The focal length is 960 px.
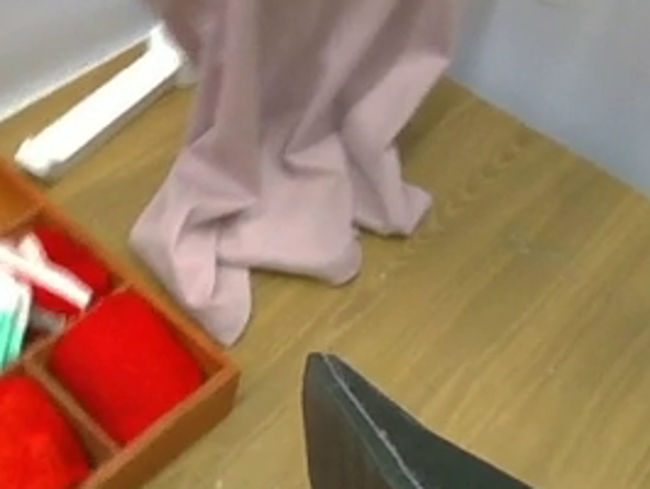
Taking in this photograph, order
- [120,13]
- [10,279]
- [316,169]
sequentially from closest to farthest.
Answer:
[10,279]
[316,169]
[120,13]

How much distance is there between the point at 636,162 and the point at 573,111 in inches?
2.61

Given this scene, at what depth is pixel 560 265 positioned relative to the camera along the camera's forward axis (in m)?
0.723

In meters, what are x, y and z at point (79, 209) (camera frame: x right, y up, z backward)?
(-0.176, 0.026, -0.671)

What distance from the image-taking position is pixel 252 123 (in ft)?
1.995

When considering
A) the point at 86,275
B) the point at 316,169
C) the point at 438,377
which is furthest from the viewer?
the point at 316,169

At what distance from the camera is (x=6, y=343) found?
0.516 metres

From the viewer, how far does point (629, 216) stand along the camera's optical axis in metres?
0.774

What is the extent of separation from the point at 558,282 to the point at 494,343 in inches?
3.16

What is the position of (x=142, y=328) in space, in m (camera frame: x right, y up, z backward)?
(-0.107, -0.049, -0.554)

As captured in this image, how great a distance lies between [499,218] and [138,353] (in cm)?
32.1

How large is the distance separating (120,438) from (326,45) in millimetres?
303

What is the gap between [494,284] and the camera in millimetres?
698

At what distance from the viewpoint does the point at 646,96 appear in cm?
80.3

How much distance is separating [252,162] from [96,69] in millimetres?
215

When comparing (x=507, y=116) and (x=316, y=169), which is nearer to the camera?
(x=316, y=169)

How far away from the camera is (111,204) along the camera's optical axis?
68.0cm

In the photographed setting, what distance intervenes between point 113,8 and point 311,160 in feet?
0.727

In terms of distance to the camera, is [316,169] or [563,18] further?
[563,18]

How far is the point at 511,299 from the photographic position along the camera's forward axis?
69.2cm

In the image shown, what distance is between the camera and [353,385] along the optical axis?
127 millimetres

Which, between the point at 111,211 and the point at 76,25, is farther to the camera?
the point at 76,25

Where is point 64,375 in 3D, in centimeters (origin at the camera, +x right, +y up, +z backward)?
(-15.1, -7.6, -53.8)
